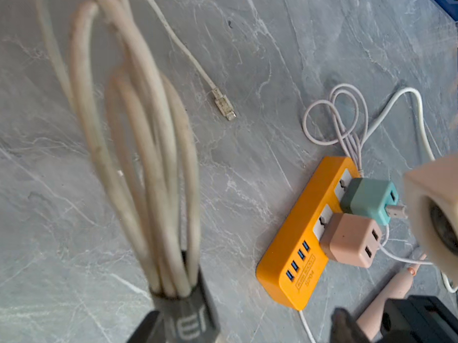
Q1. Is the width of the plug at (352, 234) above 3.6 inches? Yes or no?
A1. no

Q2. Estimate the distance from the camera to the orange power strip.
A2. 12.3 inches

